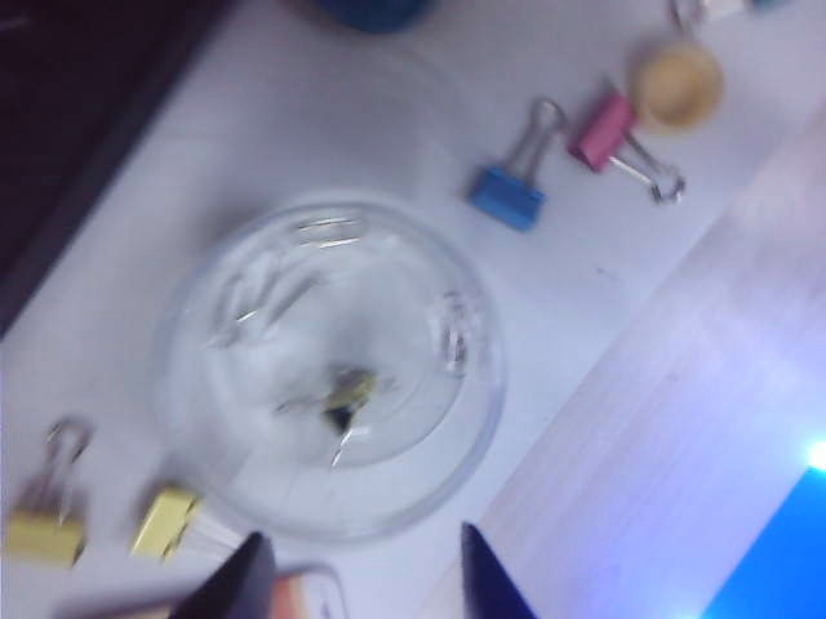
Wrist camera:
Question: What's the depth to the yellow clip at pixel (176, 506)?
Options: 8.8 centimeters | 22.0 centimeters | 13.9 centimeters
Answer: 22.0 centimeters

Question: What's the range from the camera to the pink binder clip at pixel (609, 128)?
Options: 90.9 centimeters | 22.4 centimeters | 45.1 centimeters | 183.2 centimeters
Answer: 22.4 centimeters

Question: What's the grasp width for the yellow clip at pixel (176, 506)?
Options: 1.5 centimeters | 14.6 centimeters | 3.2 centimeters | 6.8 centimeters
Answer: 1.5 centimeters

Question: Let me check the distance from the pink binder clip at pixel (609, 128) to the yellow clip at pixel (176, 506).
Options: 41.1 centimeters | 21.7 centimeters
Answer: 21.7 centimeters

